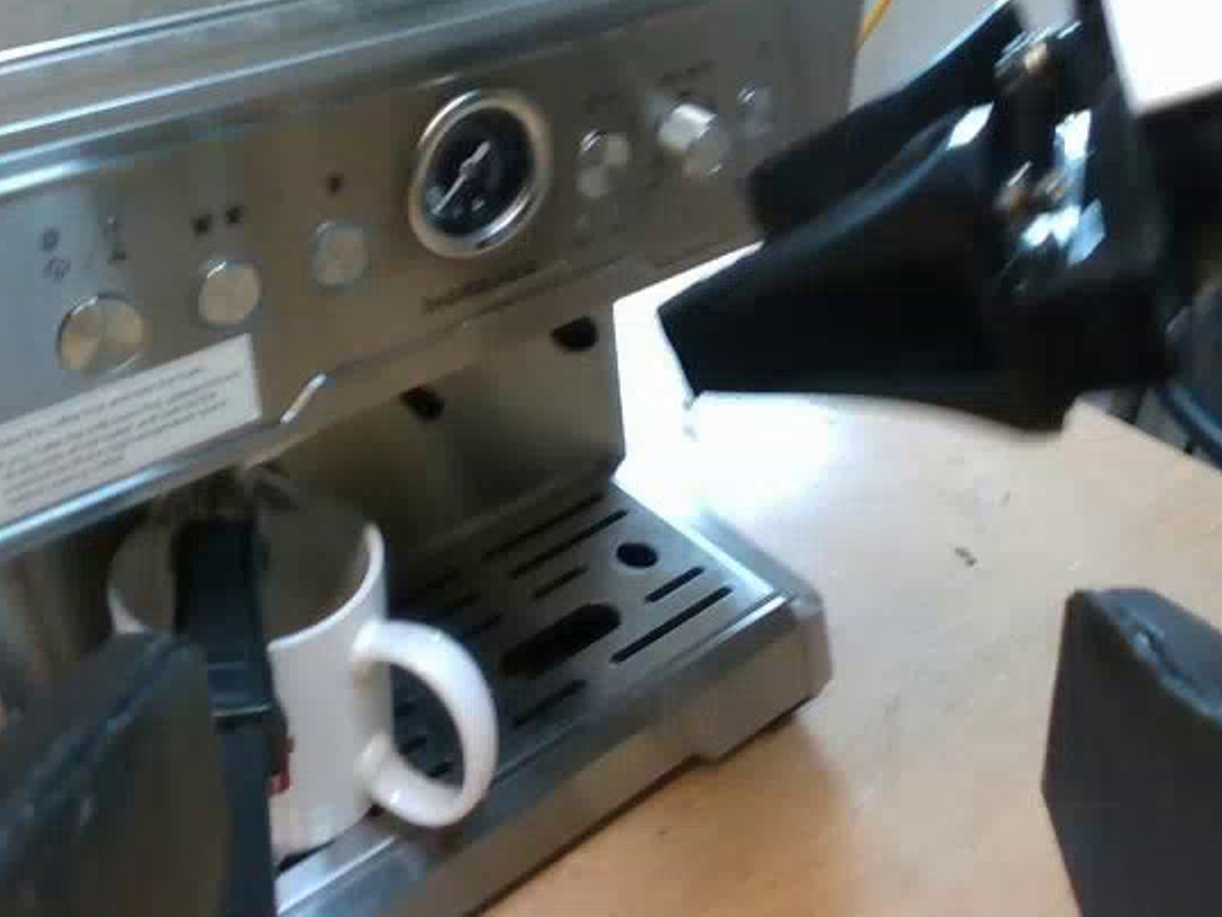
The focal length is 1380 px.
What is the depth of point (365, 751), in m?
0.43
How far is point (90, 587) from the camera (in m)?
0.43
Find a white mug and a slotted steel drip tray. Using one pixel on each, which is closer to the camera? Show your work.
White mug: at (336, 648), depth ≈ 40.2 cm
Slotted steel drip tray: at (641, 644), depth ≈ 52.5 cm
Depths: 40.2 < 52.5
Closer to the camera: white mug
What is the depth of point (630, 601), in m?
0.54
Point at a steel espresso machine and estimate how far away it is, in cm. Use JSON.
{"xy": [295, 181], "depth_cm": 31.3}
